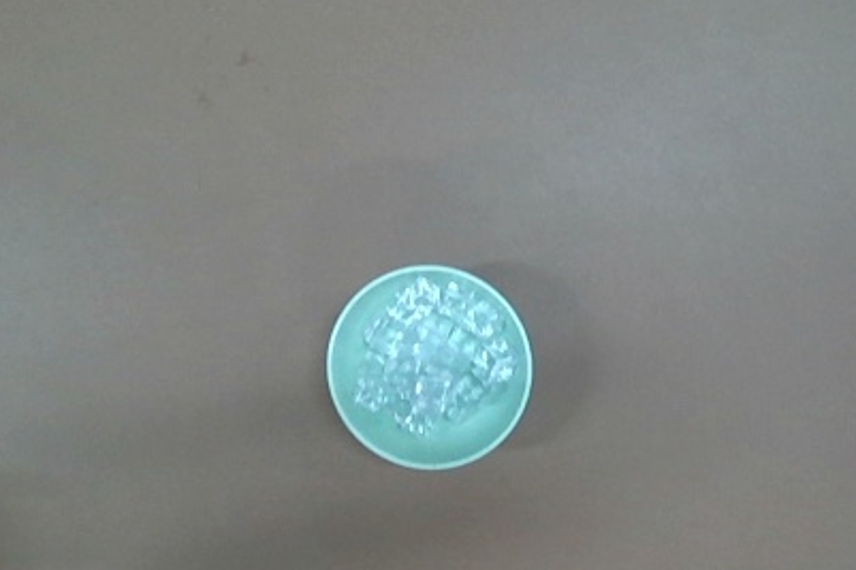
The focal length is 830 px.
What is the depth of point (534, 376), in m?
0.590
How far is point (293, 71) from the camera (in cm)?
55.4
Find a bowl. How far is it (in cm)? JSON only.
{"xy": [434, 366], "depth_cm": 56.0}
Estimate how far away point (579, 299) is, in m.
0.579
